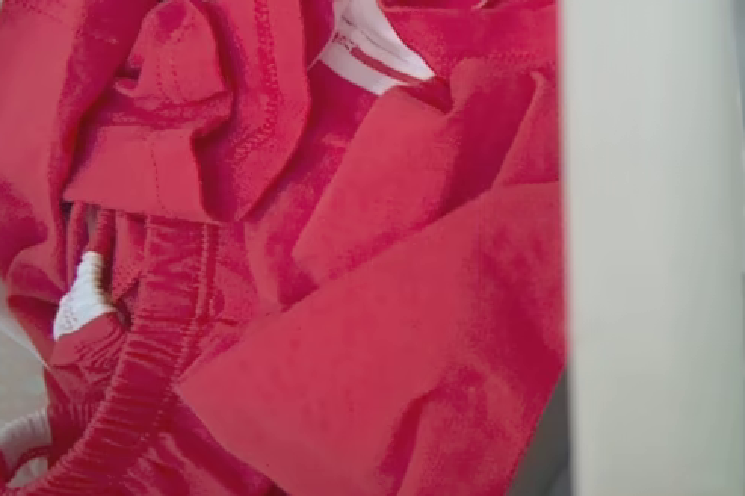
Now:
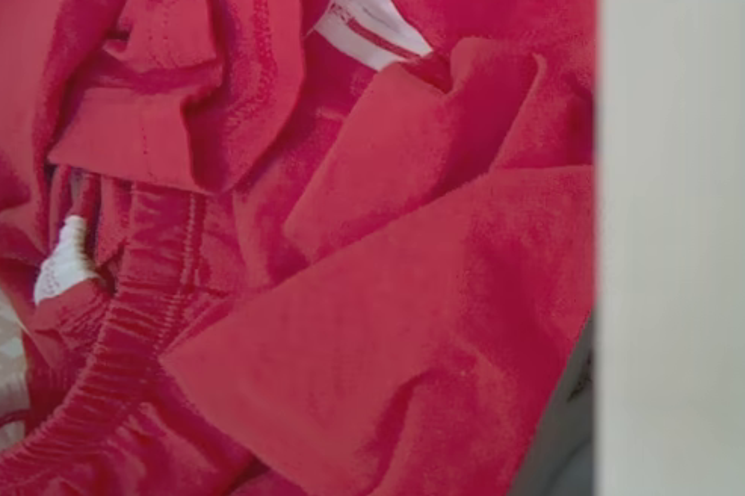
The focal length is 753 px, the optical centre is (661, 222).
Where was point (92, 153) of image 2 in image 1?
[106, 190]
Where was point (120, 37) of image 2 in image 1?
[130, 75]
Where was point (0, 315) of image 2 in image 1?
[22, 352]
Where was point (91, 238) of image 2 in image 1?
[107, 272]
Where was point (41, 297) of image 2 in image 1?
[60, 332]
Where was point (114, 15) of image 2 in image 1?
[124, 54]
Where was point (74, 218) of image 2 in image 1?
[91, 254]
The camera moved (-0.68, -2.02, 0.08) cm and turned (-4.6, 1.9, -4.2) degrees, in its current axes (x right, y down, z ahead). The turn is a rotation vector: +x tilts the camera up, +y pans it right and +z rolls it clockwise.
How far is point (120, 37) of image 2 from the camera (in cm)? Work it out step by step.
Same point in image 1: (130, 75)
Lens distortion: small
With the camera's turn undone = (130, 75) rotated by (4.6, -1.9, 4.2) degrees = (95, -35)
Disparity in y = -35 - 37 = -72 px
Pixels from centre = -35 - 222 = -257 px
Depth = (focal length * move down - pixels from centre * move ahead) / disparity = (753 * (-2.02) - (-257) * 0.08) / (-72) = (-1521.06 - (-20.56)) / (-72) = -1500.5 / (-72) = 20.8 cm
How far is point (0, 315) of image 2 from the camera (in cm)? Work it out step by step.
Same point in image 1: (22, 352)
Lens distortion: too large to triangulate
Estimated depth ≈ 21.8 cm
